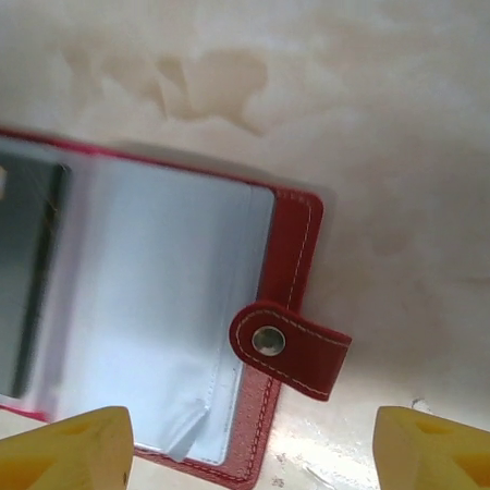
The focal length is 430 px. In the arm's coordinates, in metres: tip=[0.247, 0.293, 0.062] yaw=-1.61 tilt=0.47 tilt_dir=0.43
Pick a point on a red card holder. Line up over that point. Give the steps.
Red card holder: pixel (285, 348)
Where the gripper would land: (282, 374)
Offset right in the picture ~ 0.001 m
Offset up in the picture ~ 0.008 m
Picture right, in the arm's axes = (cos(yaw), sin(yaw)) = (cos(-1.61), sin(-1.61)) = (-0.039, -0.999)
Picture up, in the arm's axes = (-sin(yaw), cos(yaw)) = (0.999, -0.039)
Move = offset right * picture right + offset up * picture up = 0.001 * (-0.039, -0.999) + 0.008 * (0.999, -0.039) = (0.008, -0.001) m
Target = tip + move = (0.247, 0.293) + (0.008, -0.001) = (0.255, 0.292) m
Length of the move = sqrt(0.008**2 + (-0.001)**2) = 0.008 m
Lined up already (within 0.02 m)? 0.008 < 0.02, so yes
